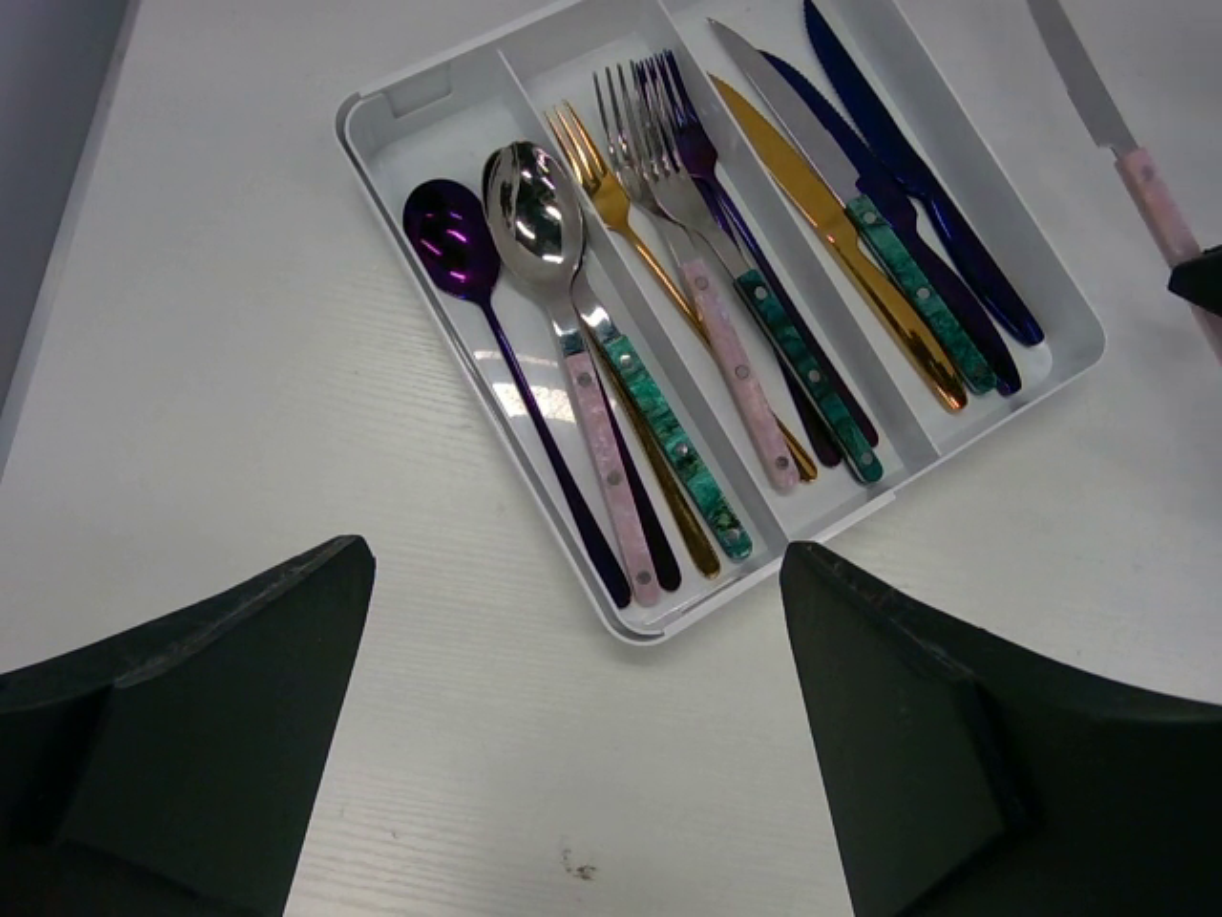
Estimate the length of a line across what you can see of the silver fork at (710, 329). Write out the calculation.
True span ≈ 21.1 cm
Endpoints: (607, 92), (781, 490)
Span in the image = sqrt((781 - 607)^2 + (490 - 92)^2) = 434 px
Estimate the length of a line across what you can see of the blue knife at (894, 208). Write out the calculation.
True span ≈ 19.6 cm
Endpoints: (798, 71), (1021, 389)
Span in the image = sqrt((1021 - 798)^2 + (389 - 71)^2) = 388 px
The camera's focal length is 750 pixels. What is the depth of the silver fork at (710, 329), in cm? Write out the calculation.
Depth = focal length * true span / span in the image = 750 * 21.1 / 434 = 36.5 cm
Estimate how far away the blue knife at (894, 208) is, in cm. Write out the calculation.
Depth = focal length * true span / span in the image = 750 * 19.6 / 388 = 37.9 cm
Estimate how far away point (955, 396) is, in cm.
36.1
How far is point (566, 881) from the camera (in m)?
0.319
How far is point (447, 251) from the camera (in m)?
0.330
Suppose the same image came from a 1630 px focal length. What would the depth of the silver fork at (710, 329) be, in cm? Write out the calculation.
Depth = focal length * true span / span in the image = 1630 * 21.1 / 434 = 79.2 cm
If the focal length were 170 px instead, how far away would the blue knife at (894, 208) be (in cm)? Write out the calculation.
Depth = focal length * true span / span in the image = 170 * 19.6 / 388 = 8.6 cm
